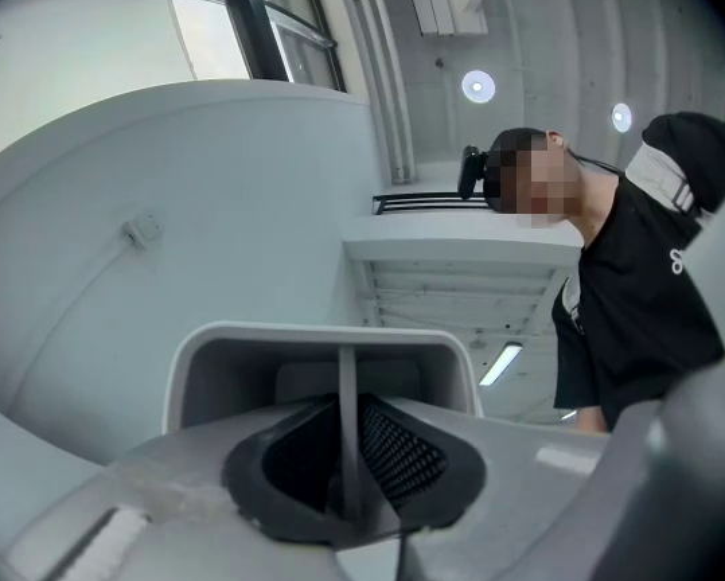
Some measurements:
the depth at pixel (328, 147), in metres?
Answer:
Around 1.297 m.
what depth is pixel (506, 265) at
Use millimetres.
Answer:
Around 1664 mm.
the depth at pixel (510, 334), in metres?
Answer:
2.183 m.
